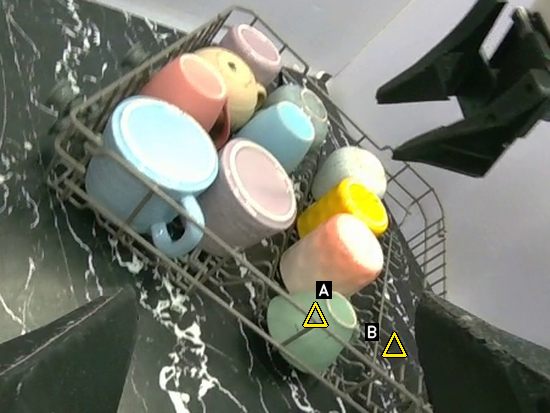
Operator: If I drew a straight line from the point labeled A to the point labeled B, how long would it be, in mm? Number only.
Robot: 240
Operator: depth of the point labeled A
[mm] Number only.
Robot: 451
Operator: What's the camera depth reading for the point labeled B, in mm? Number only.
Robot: 638
